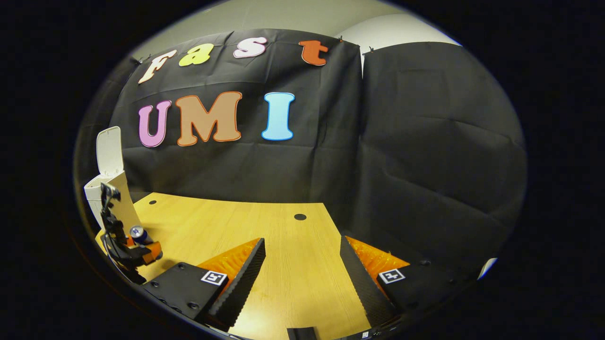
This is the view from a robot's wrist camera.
more distant of the tabletop at (283, 265) / the spot at (203, 137) ... The spot at (203, 137).
nearer item, the spot at (350, 188) vs the spot at (383, 208) ... The spot at (383, 208).
lens-to-spot at (304, 123) distance ... 0.756 meters.
viewer distance to the spot at (207, 134) ... 0.683 meters.
lens-to-spot at (215, 81) distance ... 0.589 meters.
the spot at (216, 135) z-depth ... 0.696 meters.
